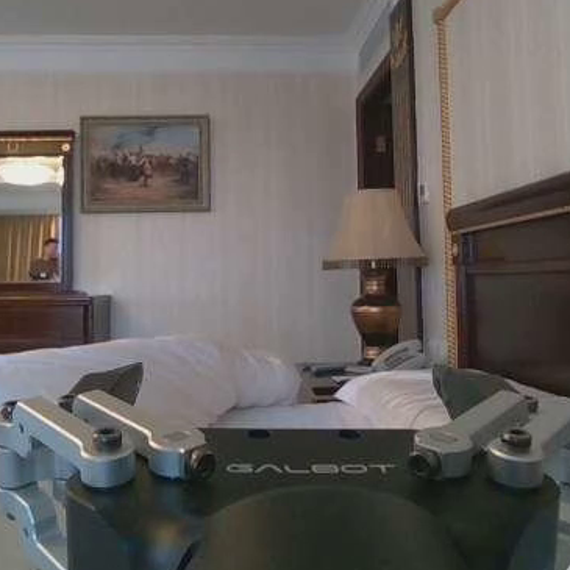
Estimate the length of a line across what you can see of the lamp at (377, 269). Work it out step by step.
True size ≈ 51.4 cm
Edge pixels: (346, 199), (399, 319)
Size in pixels = √((399 − 346)² + (319 − 199)²) = 131 px
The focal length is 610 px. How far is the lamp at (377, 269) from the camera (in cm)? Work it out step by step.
Depth = focal length × true size / size in pixels = 610 × 51.4 / 131 = 239.3 cm
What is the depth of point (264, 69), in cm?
367.1
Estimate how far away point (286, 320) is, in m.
3.57
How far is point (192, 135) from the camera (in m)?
3.62
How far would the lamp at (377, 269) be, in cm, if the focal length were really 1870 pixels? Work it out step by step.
Depth = focal length × true size / size in pixels = 1870 × 51.4 / 131 = 733.7 cm
